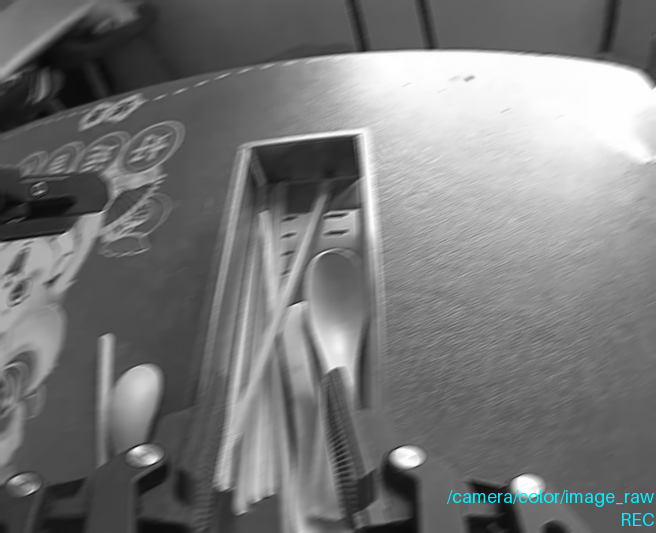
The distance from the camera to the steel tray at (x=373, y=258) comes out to 222 mm.
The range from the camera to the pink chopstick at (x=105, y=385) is 235 mm.
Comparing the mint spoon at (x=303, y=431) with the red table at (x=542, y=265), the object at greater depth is the red table.
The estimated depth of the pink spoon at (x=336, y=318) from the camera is 229 mm.
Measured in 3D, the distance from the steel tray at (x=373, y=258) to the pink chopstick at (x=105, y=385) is 191 mm.
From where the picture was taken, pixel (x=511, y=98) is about 355 mm away.
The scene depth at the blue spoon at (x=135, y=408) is 214 mm.
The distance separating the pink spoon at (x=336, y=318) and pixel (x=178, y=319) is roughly 114 mm.
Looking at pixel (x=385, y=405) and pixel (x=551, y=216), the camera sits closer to pixel (x=385, y=405).
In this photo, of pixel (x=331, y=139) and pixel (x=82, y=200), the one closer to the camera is pixel (x=82, y=200).
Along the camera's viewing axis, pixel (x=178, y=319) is 266 mm out.
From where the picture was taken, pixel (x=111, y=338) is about 262 mm away.
